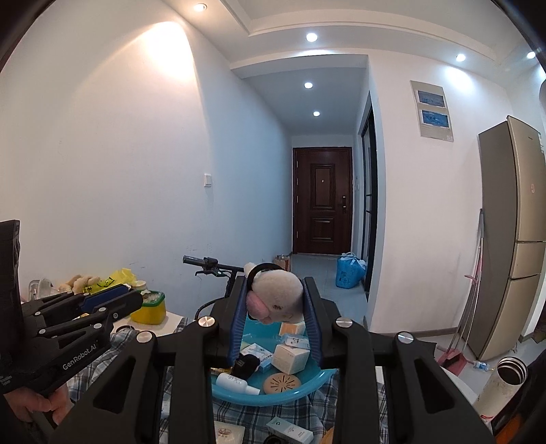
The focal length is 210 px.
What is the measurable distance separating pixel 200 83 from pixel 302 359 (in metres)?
1.631

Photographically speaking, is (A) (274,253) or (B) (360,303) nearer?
(B) (360,303)

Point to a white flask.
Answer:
(502, 385)

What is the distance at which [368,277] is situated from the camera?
2358mm

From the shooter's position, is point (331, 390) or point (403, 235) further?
point (403, 235)

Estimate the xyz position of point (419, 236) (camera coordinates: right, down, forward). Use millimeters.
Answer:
(1080, 62, 1257)

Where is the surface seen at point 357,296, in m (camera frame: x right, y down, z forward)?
(1.029, 0.817, 2.276)

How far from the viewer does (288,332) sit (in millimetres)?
474

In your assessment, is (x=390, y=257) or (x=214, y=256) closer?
(x=390, y=257)

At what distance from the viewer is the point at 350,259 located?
2.575 m

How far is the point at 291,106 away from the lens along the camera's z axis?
2587 millimetres

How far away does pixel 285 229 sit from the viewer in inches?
144.03

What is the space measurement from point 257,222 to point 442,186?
6.269 feet

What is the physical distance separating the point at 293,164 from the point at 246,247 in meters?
2.553

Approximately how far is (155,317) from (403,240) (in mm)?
1536

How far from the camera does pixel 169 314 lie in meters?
0.640

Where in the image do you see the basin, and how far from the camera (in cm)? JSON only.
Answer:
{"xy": [307, 385], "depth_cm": 27.0}

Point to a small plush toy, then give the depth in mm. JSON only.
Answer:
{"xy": [276, 300], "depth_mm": 99}

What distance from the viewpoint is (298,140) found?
400.4cm

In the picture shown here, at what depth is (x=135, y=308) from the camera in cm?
15.0

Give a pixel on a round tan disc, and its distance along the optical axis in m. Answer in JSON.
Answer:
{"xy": [281, 382], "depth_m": 0.358}
